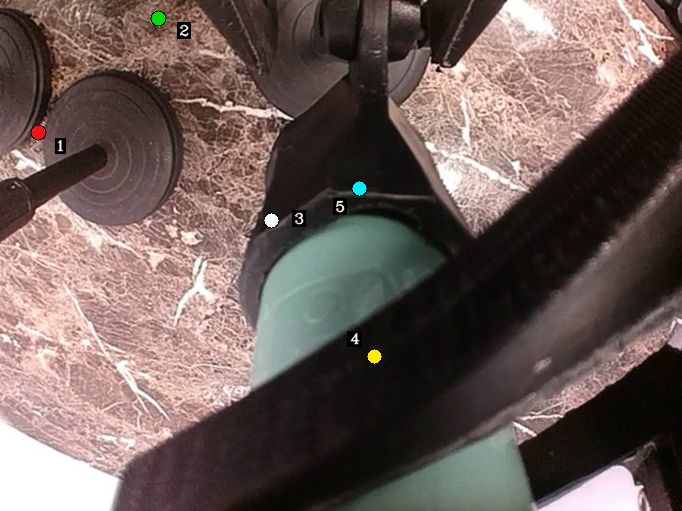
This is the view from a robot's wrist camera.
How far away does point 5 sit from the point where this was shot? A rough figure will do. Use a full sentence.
Relative to the camera, point 5 sits at a depth of 6 centimeters.
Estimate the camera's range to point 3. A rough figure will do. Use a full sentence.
As far as I can tell, point 3 is 6 centimeters from the camera.
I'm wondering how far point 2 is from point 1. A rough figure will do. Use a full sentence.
The distance from point 1 to point 2 is 13 centimeters.
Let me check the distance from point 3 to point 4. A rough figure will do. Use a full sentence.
The actual distance between point 3 and point 4 is close to 4 centimeters.
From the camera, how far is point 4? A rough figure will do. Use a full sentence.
Point 4 is at a depth of 3 centimeters.
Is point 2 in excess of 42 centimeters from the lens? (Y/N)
N
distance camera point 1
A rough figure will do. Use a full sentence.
From where the picture was taken, point 1 is about 25 centimeters away.
